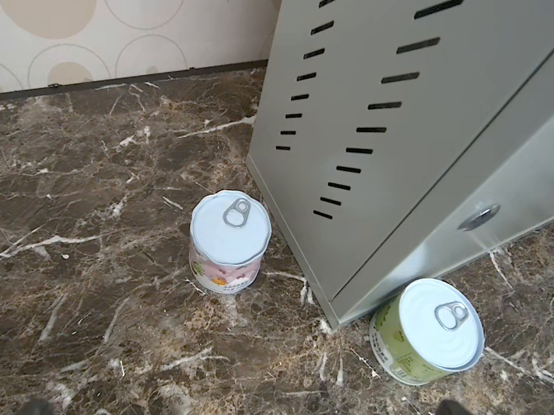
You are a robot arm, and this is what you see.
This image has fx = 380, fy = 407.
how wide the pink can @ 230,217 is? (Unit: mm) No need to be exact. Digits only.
68
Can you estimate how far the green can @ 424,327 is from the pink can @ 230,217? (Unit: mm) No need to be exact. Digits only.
190
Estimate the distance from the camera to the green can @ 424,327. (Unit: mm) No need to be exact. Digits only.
321
